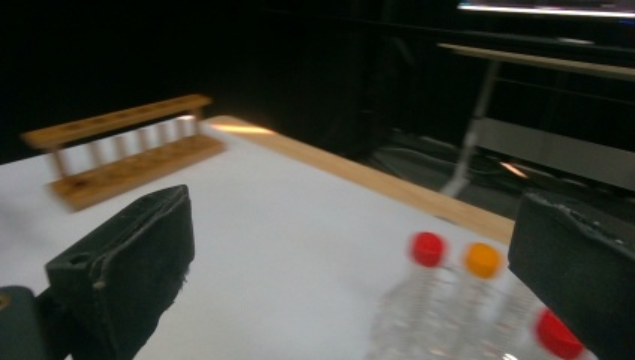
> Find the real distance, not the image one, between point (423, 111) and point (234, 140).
183.8 cm.
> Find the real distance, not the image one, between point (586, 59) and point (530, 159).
71.2 cm.
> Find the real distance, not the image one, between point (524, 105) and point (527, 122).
9.1 cm.
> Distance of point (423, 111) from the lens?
218.0 cm.
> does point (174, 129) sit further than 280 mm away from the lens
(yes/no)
Yes.
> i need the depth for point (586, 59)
91.1 cm.
